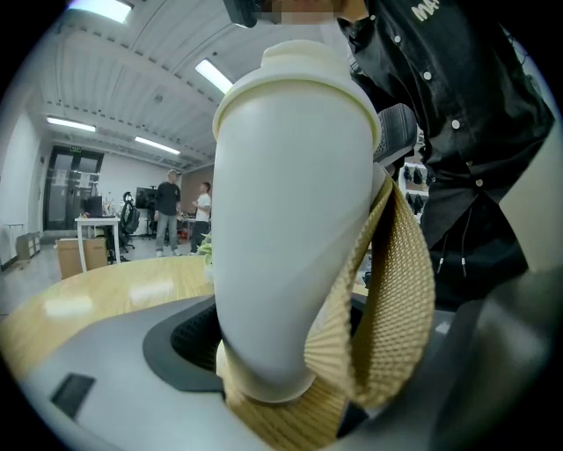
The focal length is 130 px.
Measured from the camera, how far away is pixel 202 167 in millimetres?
4066

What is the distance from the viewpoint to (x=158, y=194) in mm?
1995

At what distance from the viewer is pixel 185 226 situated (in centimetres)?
428.7

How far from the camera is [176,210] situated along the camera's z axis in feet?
7.909

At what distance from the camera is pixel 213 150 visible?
3527 mm

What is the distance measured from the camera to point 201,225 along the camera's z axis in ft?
8.326

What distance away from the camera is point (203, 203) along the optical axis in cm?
253.3

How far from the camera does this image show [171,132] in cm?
235.1

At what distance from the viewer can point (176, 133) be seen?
243.2cm
